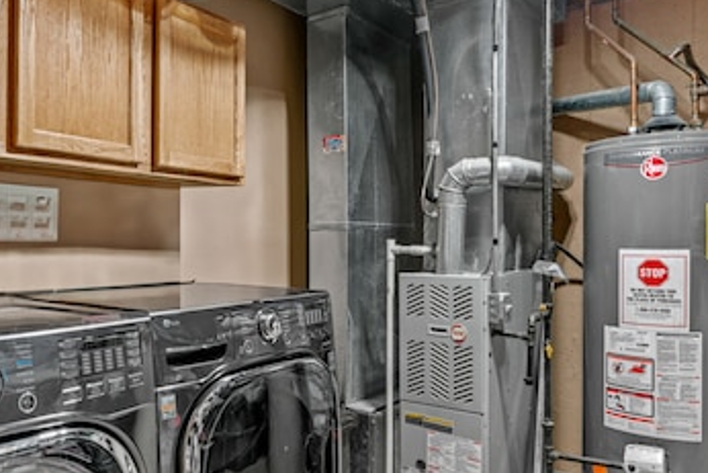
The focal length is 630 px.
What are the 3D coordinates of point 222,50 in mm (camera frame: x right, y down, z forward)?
(-464, -640, 2212)

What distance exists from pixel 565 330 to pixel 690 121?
114 cm

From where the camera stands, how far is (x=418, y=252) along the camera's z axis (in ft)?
9.02

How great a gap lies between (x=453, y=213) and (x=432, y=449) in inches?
38.5

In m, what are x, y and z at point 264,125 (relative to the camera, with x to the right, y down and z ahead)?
(-0.43, -0.52, 3.04)

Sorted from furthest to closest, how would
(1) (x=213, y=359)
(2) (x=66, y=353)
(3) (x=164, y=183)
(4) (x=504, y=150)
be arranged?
1. (4) (x=504, y=150)
2. (3) (x=164, y=183)
3. (1) (x=213, y=359)
4. (2) (x=66, y=353)

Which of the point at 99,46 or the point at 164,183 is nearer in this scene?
the point at 99,46

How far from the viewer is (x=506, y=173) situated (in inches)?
104

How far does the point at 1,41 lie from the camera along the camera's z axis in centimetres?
154

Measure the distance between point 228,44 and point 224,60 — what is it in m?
0.06

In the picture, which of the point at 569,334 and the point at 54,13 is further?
the point at 569,334

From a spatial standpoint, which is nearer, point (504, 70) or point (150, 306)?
point (150, 306)

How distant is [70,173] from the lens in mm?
1918

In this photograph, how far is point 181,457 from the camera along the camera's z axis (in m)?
1.32

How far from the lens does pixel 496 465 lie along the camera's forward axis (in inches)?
99.3

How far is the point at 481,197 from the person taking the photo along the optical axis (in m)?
2.77

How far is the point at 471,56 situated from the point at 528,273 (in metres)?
0.96

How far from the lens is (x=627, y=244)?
99.6 inches

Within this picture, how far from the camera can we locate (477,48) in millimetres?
2872

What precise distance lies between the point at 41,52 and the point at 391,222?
2.00 meters

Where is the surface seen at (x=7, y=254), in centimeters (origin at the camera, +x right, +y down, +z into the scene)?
(-109, 6, 187)

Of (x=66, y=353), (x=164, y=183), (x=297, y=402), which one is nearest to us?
(x=66, y=353)

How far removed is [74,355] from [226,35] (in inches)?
56.1
